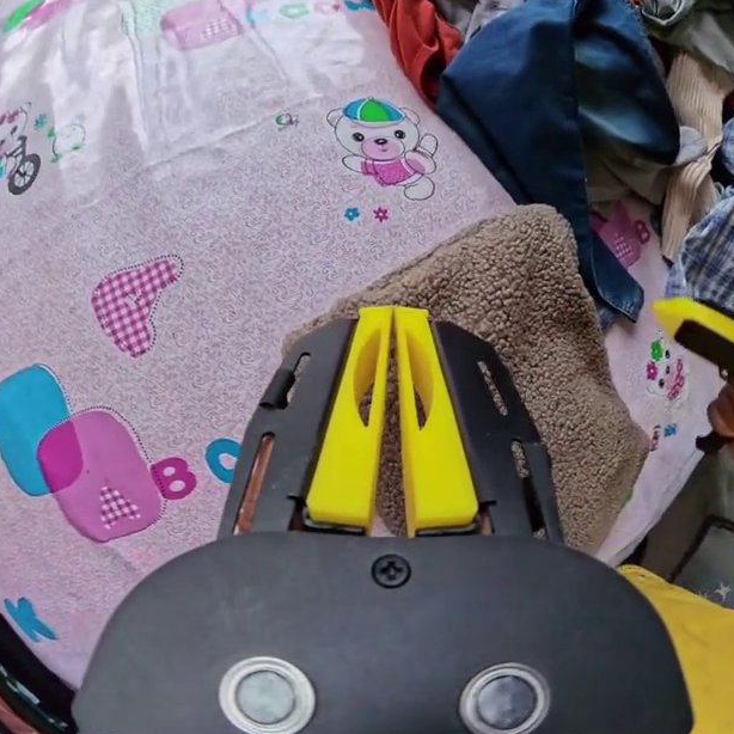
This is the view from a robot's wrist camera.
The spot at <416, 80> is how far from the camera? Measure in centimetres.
around 30.8 cm
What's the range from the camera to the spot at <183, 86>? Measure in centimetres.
around 27.4 cm
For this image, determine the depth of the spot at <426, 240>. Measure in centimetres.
around 33.2 cm
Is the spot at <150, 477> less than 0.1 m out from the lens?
no
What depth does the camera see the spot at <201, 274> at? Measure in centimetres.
around 28.7 cm
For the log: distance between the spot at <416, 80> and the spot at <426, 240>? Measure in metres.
around 0.213 m
